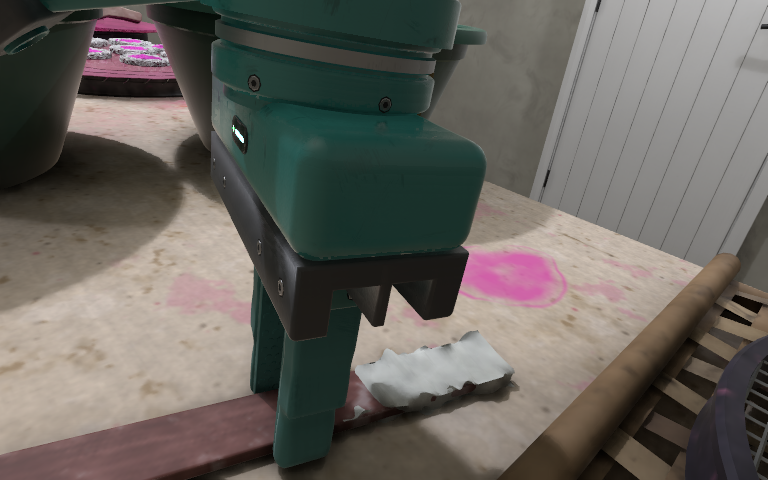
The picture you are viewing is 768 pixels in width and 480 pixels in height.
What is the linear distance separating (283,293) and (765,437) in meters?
0.162

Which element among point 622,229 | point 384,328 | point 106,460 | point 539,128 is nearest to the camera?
point 106,460

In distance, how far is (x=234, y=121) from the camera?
140mm

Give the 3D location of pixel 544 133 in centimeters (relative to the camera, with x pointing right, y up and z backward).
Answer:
(82.4, 54.6, -242.6)

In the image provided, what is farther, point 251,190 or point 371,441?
point 371,441

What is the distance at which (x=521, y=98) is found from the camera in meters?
2.471

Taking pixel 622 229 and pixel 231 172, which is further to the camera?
pixel 622 229

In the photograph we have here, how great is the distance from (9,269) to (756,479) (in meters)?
0.350

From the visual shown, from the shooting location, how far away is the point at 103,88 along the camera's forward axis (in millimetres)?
638

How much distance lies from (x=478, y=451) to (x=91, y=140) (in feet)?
1.559

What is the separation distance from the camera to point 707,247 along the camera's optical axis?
6.336 ft

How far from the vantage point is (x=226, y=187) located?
164 mm

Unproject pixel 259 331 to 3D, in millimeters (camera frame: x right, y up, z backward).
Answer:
(-50, -37, -189)

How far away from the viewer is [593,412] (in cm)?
18.0

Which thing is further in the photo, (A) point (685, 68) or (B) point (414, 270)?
(A) point (685, 68)

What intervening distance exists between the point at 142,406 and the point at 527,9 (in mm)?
2594

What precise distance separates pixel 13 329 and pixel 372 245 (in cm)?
21.5

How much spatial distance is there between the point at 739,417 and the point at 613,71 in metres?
2.205

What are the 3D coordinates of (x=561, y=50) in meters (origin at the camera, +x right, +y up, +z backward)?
(0.852, 0.910, -2.270)

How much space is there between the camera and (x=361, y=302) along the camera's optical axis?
123 mm

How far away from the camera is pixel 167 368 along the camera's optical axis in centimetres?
21.6

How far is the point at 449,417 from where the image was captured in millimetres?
212

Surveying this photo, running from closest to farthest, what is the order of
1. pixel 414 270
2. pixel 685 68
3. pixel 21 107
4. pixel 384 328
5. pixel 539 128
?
pixel 414 270 → pixel 384 328 → pixel 21 107 → pixel 685 68 → pixel 539 128
